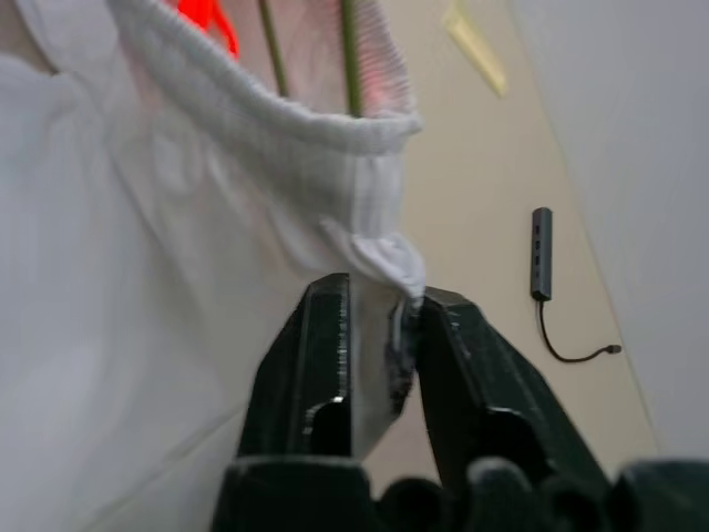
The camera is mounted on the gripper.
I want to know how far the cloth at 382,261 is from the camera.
about 8.3cm
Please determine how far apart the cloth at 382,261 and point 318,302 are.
about 1.6cm
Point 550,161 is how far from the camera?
about 59.4cm
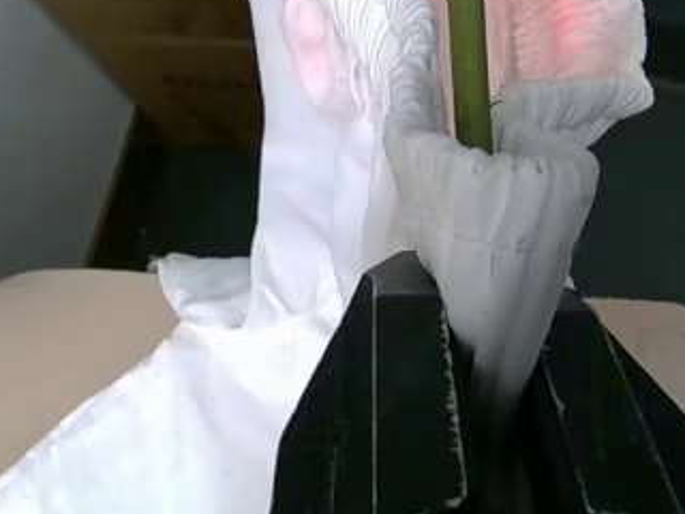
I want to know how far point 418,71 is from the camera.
about 8.9cm
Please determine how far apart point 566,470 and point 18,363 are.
about 36.8cm
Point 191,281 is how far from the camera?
about 36.4cm
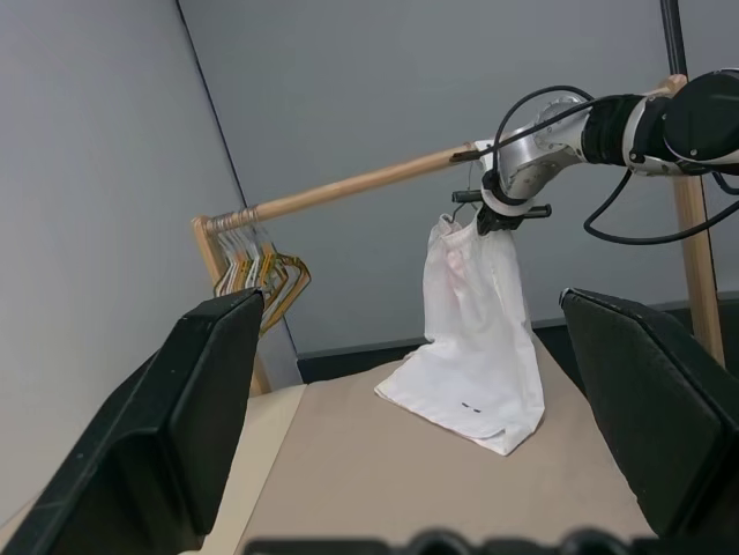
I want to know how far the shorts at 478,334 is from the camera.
about 66.6cm
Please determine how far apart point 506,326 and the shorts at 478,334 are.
about 6.8cm
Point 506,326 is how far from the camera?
about 60.5cm
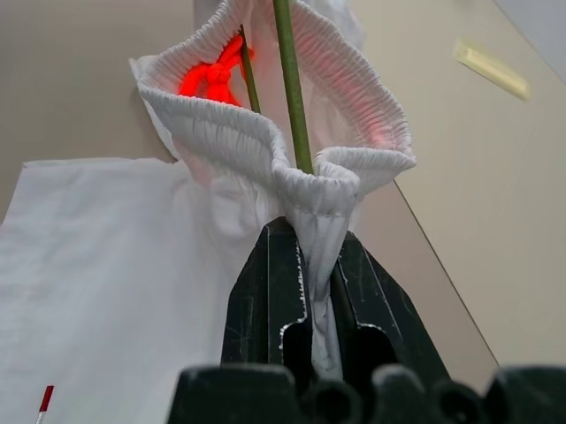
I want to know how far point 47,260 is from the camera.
about 21.5cm
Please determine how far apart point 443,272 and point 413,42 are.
about 32.6cm
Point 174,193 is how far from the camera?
about 26.1cm
